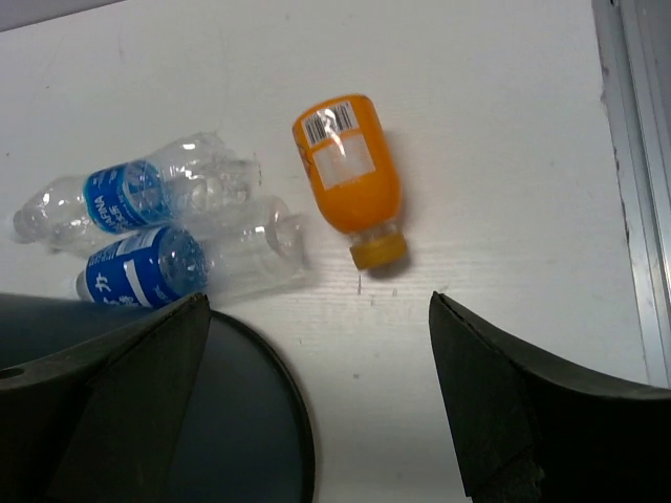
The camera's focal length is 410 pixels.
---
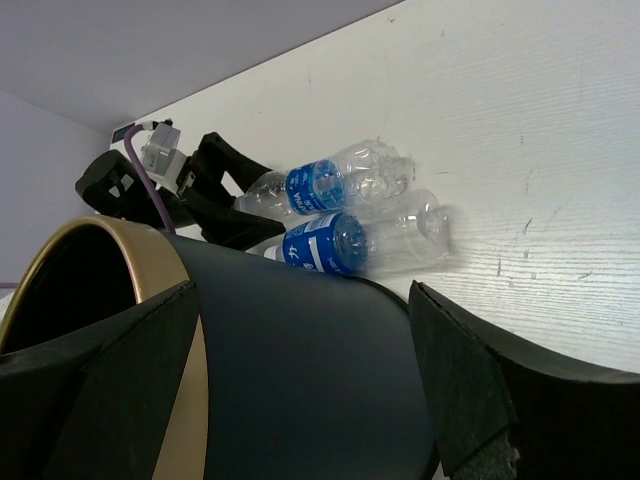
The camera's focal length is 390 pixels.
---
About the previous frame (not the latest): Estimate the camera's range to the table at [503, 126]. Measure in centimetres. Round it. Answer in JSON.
{"result_cm": 32}
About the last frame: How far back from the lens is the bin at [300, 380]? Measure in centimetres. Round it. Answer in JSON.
{"result_cm": 19}
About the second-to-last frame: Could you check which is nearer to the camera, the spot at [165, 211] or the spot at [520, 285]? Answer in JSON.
{"result": "spot at [520, 285]"}
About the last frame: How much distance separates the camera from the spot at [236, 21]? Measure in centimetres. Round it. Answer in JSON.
{"result_cm": 55}
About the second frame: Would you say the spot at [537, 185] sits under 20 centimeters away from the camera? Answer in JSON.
{"result": false}
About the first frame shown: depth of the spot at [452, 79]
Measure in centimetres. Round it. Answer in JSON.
{"result_cm": 34}
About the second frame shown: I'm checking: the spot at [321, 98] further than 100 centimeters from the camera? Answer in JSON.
{"result": false}
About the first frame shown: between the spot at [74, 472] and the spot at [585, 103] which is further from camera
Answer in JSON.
{"result": "spot at [585, 103]"}
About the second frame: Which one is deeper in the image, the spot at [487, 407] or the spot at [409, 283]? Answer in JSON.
{"result": "spot at [409, 283]"}
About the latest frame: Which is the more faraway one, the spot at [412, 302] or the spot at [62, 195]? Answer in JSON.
{"result": "spot at [62, 195]"}
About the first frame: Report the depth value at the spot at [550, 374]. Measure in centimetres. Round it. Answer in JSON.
{"result_cm": 8}
